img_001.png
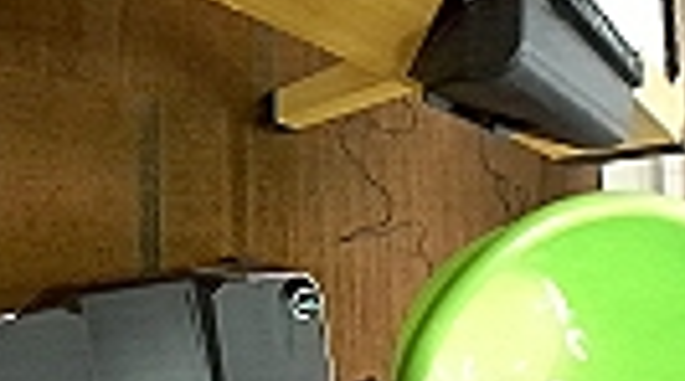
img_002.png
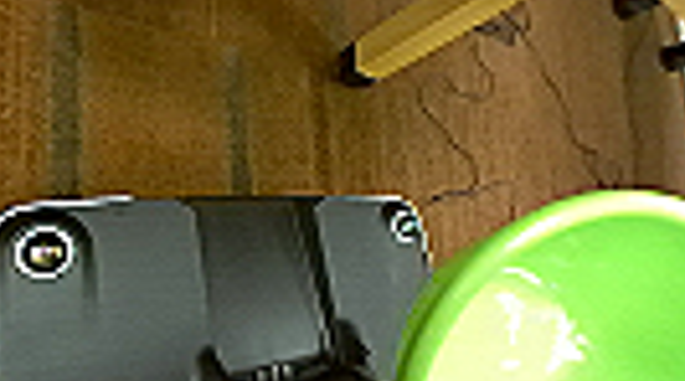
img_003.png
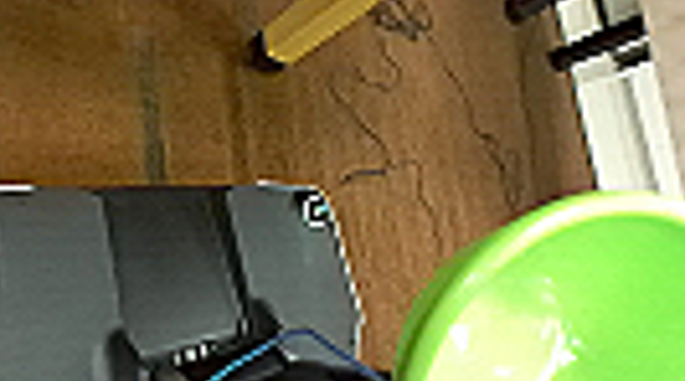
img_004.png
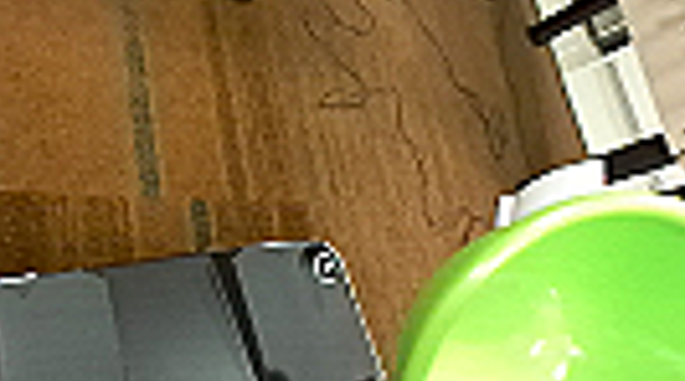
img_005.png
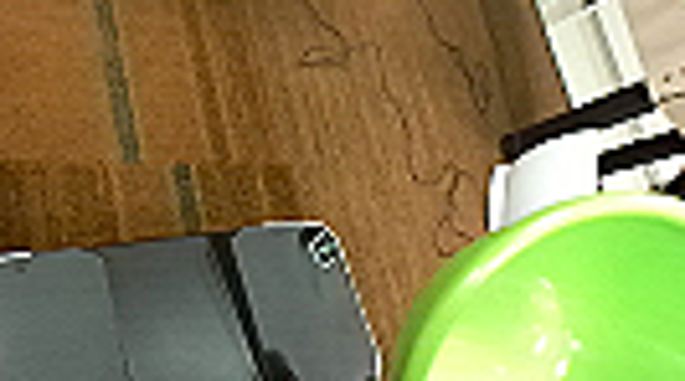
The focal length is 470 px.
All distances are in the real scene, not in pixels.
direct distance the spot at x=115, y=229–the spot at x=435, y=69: 1455 mm
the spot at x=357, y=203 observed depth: 1354 mm
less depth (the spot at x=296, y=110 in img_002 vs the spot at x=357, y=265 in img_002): the spot at x=357, y=265 in img_002
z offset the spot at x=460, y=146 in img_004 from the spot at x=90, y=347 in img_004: 1418 mm
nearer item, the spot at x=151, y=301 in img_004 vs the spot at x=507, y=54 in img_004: the spot at x=151, y=301 in img_004
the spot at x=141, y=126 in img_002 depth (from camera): 834 mm
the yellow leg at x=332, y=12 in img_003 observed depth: 1028 mm
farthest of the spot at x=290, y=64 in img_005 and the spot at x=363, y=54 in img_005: the spot at x=363, y=54 in img_005
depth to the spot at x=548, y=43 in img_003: 2936 mm
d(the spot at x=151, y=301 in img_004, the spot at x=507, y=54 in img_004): 2484 mm
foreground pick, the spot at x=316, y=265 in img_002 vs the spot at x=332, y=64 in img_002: the spot at x=316, y=265 in img_002
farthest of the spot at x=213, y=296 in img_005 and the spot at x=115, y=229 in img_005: the spot at x=115, y=229 in img_005
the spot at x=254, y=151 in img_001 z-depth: 1122 mm
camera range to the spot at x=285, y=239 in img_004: 1133 mm
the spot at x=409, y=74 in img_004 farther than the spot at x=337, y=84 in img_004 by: 340 mm
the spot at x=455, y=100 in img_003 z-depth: 1922 mm
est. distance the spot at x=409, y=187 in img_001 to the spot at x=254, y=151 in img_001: 636 mm
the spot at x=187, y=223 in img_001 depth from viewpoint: 981 mm
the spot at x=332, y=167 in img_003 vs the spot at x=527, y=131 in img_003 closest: the spot at x=332, y=167 in img_003
